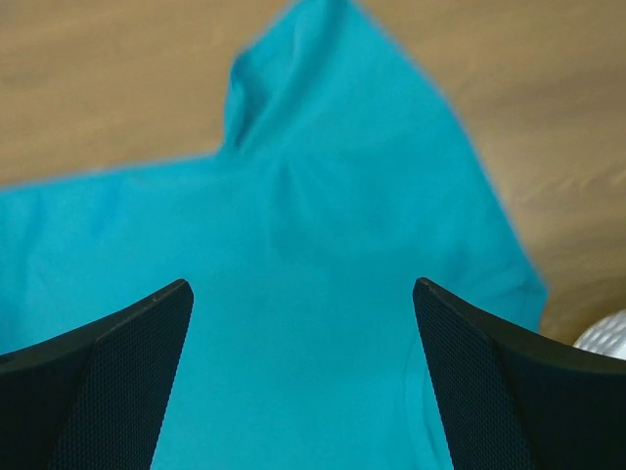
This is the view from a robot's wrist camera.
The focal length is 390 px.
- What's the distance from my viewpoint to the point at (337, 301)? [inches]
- 11.3 in
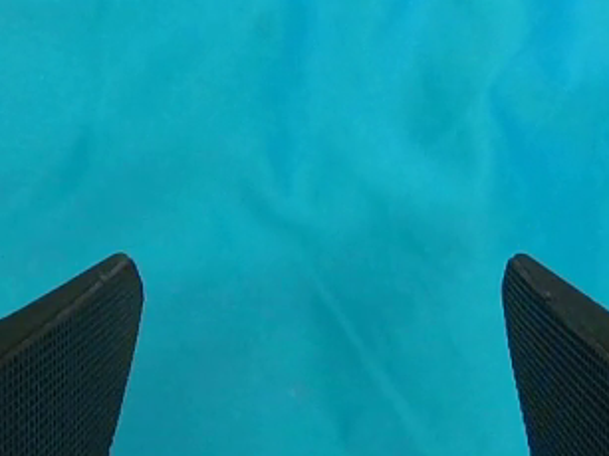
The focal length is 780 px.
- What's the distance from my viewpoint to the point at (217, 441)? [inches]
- 10.0 in
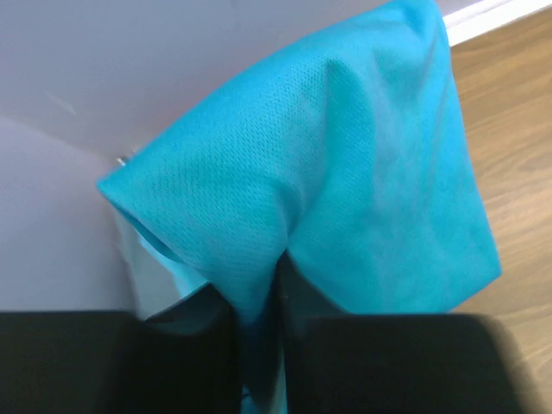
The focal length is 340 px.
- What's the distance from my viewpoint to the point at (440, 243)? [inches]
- 8.5 in
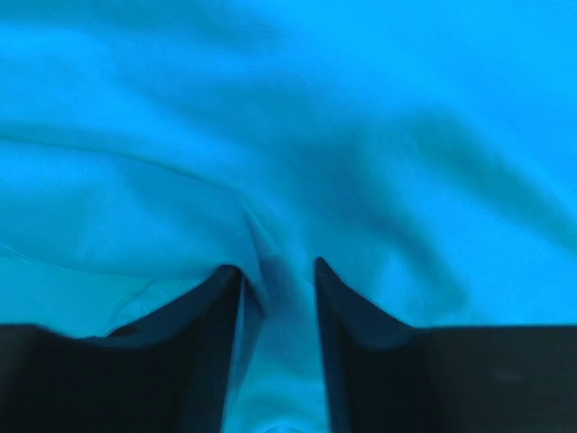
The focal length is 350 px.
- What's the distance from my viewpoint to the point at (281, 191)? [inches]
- 5.9 in
